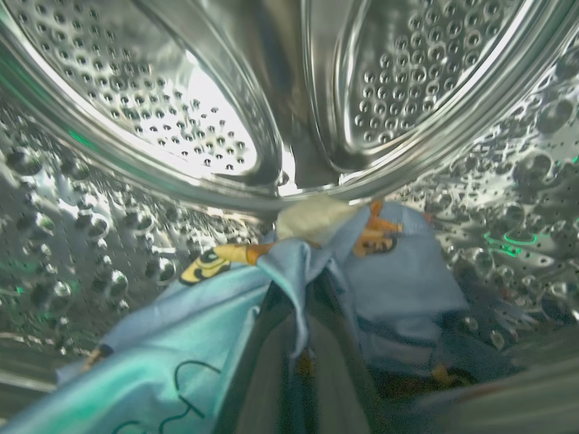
Q: What distance separates the spot at pixel (x=135, y=99) from the camera in cm?
A: about 31.3cm
Q: Figure out whether the dimpled steel drum at (x=119, y=91) or the spot at pixel (x=82, y=17) is nearer the camera.
A: the spot at pixel (x=82, y=17)
Q: please estimate depth for the spot at pixel (x=226, y=123)
(Unit: cm)
A: about 32.8cm
Q: Please compute the straight-line distance between the dimpled steel drum at (x=119, y=91) and the spot at pixel (x=286, y=72). (Unit: cm)
A: about 17.3cm
Q: From the camera, how far is the spot at pixel (x=125, y=234) in cm?
A: about 28.9cm
